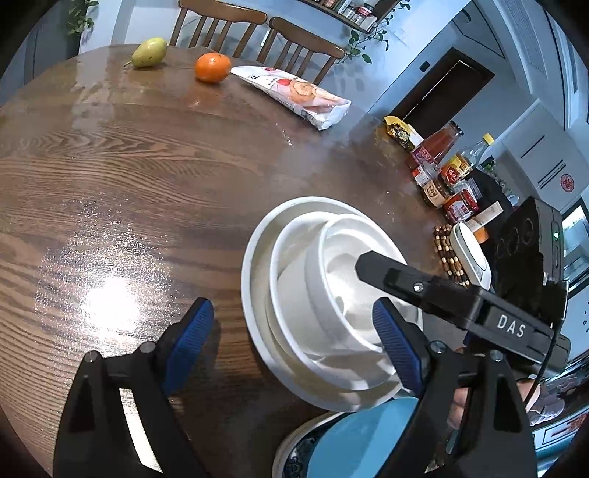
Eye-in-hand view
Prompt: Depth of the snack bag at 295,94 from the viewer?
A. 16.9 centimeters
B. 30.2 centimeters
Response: B

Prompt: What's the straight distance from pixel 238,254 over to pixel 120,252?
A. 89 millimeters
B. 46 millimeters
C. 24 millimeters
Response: A

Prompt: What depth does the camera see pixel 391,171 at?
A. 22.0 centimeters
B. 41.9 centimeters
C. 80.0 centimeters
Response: B

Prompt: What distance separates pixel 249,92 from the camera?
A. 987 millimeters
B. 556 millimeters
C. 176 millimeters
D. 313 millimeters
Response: D

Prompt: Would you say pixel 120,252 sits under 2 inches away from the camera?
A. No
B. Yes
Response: A

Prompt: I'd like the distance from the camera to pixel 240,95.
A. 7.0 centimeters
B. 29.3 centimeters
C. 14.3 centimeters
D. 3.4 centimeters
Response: B

